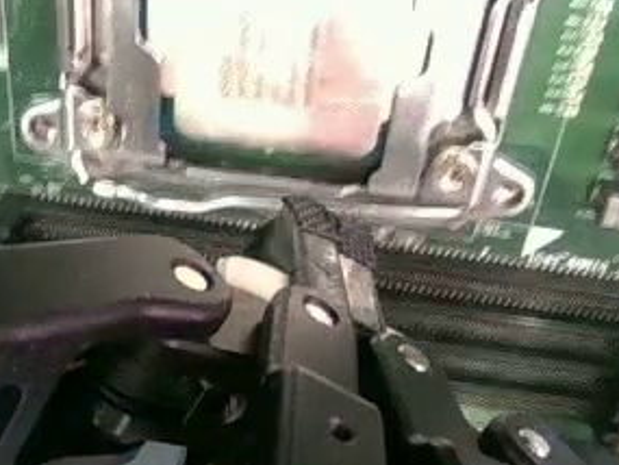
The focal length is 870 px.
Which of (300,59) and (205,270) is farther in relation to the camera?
(300,59)

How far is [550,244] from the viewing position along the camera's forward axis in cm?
17.9

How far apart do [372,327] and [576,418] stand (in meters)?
0.090

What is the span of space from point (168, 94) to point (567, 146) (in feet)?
0.248

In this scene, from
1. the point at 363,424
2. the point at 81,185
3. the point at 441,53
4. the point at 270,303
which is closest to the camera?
the point at 363,424

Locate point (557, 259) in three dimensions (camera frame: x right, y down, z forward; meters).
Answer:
(0.051, 0.006, 0.181)

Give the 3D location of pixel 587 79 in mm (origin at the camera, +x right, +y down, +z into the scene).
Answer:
(50, -27, 161)

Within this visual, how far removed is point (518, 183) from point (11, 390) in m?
0.114

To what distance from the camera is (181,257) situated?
114 millimetres

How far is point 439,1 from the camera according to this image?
5.88 inches

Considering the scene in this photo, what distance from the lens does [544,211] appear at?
0.575 feet

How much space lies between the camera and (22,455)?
0.313 ft

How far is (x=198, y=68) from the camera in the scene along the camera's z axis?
157 millimetres

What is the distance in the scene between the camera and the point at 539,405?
0.198 meters

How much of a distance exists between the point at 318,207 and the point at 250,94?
24 mm

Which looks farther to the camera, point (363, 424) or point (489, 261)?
point (489, 261)

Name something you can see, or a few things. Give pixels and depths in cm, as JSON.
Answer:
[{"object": "cpu cover", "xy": [109, 3], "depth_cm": 15.3}, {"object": "thin metal lever", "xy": [194, 203], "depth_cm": 17.8}]

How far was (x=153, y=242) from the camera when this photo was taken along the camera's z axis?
0.113 metres
